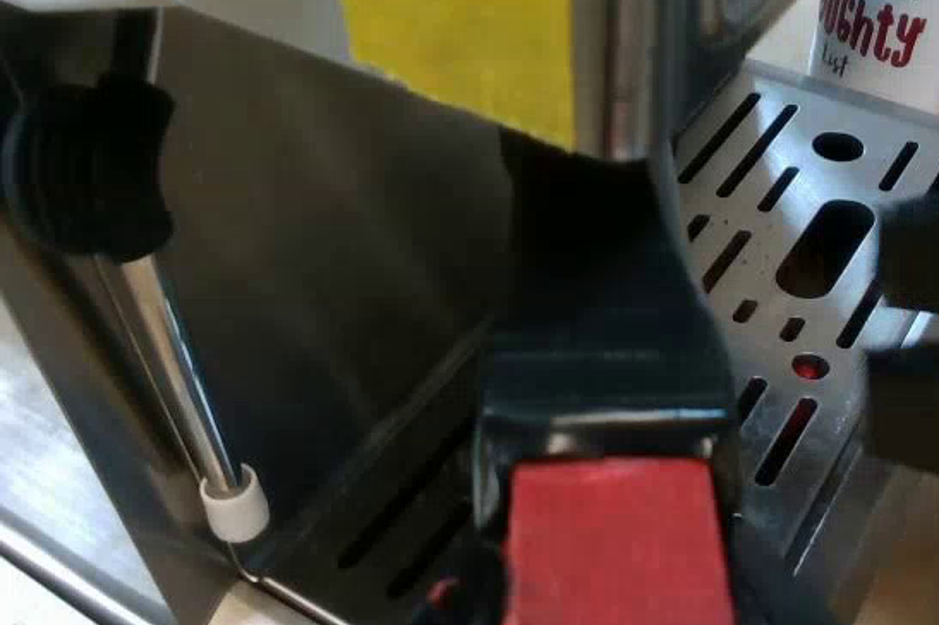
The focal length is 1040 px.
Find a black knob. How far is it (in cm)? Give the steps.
Position in the image: (78, 158)
Edge pixels: (85, 254), (88, 86)
Size in the image = sqrt((88 - 85)^2 + (254 - 86)^2) = 168 px
Actual size ≈ 2.6 cm
Distance = focal length * actual size / size in the image = 1040 * 2.6 / 168 = 16.1 cm
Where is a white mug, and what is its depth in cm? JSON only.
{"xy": [927, 23], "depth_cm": 45.5}
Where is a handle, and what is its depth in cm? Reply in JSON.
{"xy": [601, 402], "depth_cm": 10.0}
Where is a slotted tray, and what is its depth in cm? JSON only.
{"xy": [781, 109], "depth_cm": 39.9}
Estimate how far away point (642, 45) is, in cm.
8.7
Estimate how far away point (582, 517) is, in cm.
9.6
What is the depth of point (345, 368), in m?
0.263
